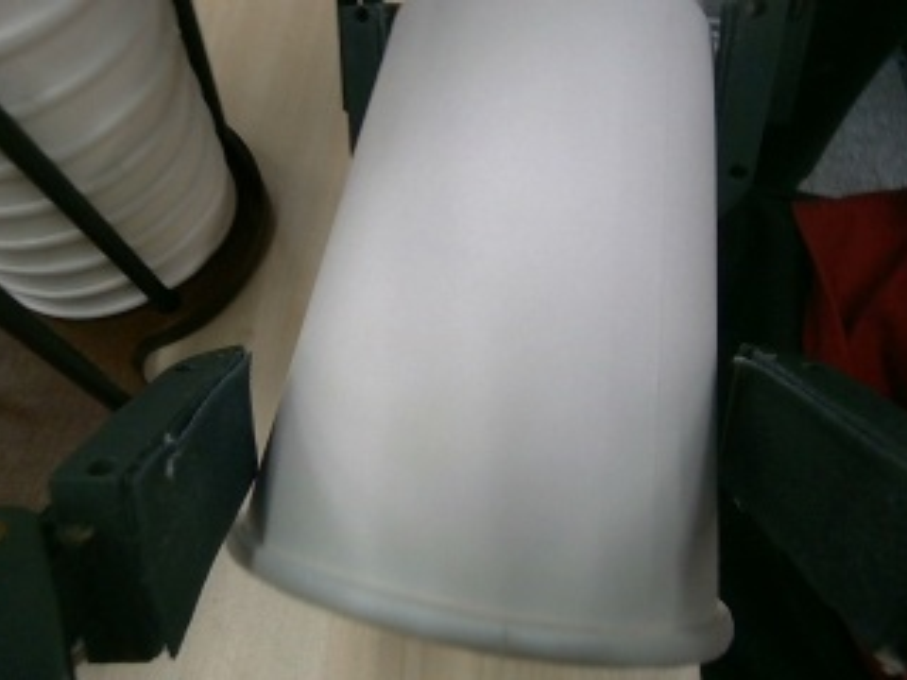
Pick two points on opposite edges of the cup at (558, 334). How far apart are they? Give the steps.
True span ≈ 5.6 cm
Endpoints: (301, 334), (715, 334)
Apparent span = 715 - 301 = 414 px
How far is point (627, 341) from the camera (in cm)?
7.3
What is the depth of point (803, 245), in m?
0.290
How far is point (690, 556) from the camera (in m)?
0.071
